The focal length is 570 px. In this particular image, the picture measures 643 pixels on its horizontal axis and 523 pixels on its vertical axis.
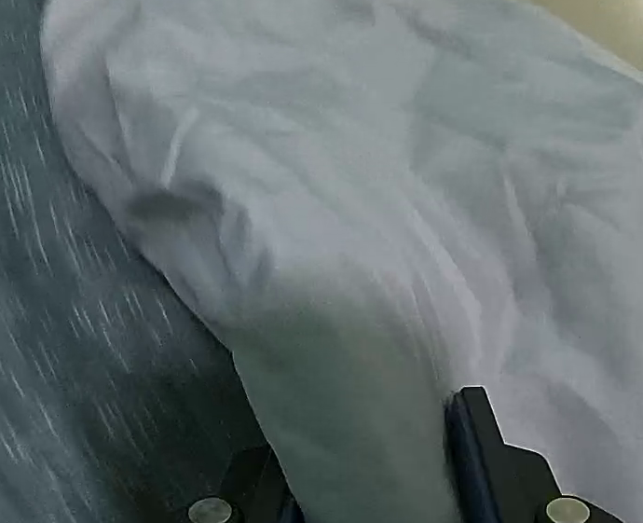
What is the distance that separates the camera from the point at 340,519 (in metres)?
0.10

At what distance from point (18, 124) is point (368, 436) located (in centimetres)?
19.4

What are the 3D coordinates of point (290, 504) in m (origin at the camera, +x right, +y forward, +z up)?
(-0.006, 0.091, -0.041)

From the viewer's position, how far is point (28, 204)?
7.77 inches

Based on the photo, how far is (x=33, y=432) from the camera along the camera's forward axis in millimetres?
164

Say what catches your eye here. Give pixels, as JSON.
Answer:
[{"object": "pale grey garment", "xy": [383, 192]}]

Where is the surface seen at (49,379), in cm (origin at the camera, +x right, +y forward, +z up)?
(-8.9, 17.1, -3.8)

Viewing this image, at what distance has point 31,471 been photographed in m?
0.16

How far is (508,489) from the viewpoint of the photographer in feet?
0.28

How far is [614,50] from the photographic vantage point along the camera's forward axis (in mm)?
316

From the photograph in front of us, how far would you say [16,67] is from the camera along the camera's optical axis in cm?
22.2

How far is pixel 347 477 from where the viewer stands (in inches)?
3.92
